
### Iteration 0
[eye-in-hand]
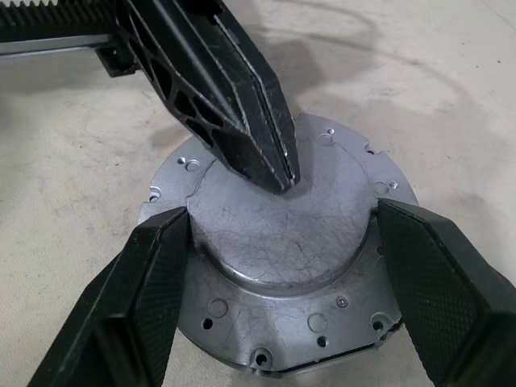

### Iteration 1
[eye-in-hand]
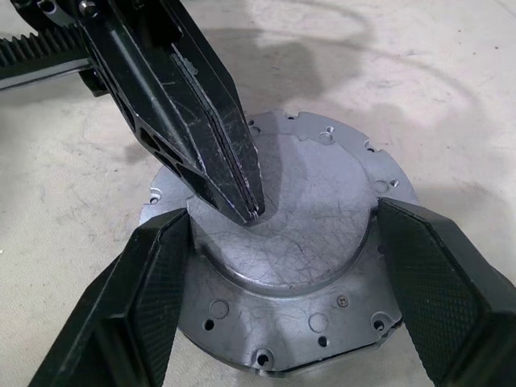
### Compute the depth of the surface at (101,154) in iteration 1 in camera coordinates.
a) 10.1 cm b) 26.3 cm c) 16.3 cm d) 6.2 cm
c) 16.3 cm

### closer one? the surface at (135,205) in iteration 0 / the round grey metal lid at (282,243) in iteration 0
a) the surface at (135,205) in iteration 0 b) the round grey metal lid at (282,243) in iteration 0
b) the round grey metal lid at (282,243) in iteration 0

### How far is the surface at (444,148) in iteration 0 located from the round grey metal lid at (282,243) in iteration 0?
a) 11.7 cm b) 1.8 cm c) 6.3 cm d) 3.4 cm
a) 11.7 cm

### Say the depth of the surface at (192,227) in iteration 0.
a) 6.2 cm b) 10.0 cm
b) 10.0 cm

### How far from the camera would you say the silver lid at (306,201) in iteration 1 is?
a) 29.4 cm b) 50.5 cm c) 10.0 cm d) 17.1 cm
c) 10.0 cm

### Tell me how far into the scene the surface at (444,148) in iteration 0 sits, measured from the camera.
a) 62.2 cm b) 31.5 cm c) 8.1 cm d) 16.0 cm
d) 16.0 cm

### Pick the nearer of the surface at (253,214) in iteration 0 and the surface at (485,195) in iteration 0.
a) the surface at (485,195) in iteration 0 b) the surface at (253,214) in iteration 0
b) the surface at (253,214) in iteration 0

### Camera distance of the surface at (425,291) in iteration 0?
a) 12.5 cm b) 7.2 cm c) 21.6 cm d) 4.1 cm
b) 7.2 cm

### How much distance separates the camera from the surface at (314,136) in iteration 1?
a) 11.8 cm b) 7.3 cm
a) 11.8 cm

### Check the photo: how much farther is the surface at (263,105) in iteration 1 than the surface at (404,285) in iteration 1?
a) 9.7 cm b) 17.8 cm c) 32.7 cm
a) 9.7 cm

